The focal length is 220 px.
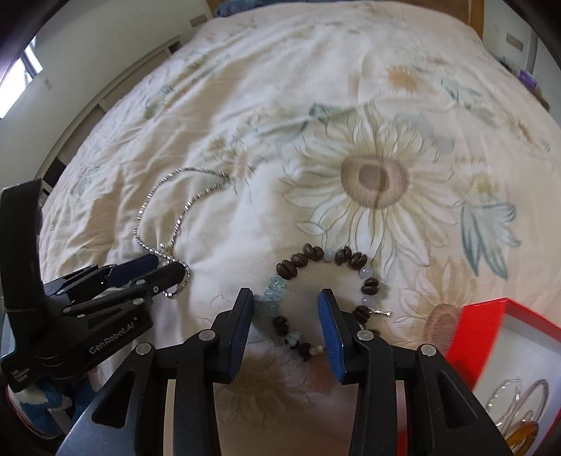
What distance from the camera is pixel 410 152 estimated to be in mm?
140

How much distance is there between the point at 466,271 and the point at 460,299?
0.72 inches

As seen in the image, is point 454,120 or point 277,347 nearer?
point 277,347

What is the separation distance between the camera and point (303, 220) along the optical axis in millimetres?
137

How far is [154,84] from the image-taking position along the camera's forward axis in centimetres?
45.3

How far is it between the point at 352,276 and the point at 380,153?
97 millimetres

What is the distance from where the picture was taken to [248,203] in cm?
15.5

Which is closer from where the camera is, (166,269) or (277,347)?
(277,347)

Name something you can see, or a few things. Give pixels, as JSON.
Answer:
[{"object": "red box", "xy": [473, 326]}, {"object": "amber bangle", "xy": [522, 433]}]

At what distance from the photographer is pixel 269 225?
140 mm

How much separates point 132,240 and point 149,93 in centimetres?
53.7

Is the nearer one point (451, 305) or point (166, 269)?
point (451, 305)

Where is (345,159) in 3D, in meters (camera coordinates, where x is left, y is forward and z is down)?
(-0.045, 0.150, -0.059)

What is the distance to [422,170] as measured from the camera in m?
0.131

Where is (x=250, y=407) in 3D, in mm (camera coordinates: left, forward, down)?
(22, 101, 102)

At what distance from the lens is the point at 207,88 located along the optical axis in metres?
0.238

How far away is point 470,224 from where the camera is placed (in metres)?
0.107

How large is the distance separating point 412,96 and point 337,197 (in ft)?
0.574
